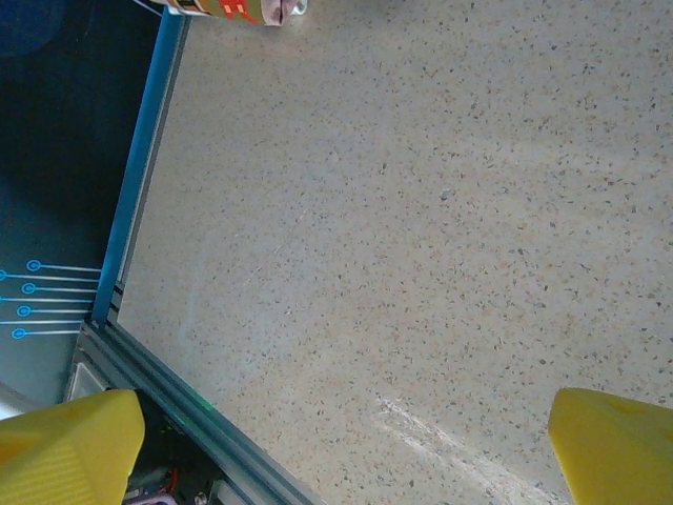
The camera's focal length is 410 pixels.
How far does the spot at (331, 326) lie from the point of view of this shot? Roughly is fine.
37 centimeters

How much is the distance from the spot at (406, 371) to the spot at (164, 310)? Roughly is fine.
36 centimeters

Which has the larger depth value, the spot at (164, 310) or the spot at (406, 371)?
the spot at (164, 310)

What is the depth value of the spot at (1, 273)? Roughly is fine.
59 centimeters

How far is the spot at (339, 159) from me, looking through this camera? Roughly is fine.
39 centimeters

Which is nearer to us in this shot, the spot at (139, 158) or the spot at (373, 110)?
the spot at (373, 110)

